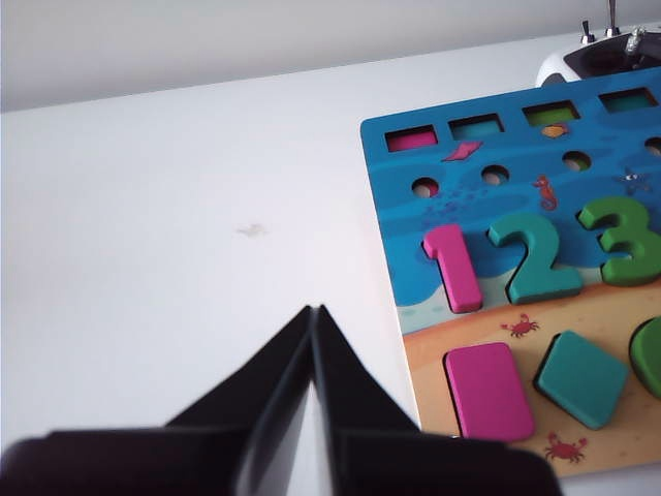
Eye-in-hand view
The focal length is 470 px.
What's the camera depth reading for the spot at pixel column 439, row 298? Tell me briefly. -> Around 19.2 cm.
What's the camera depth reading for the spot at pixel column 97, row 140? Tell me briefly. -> Around 43.4 cm.
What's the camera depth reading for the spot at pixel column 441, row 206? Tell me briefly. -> Around 21.5 cm.
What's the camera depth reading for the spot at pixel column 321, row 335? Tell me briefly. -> Around 9.9 cm.
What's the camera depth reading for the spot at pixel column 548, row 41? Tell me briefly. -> Around 45.9 cm.
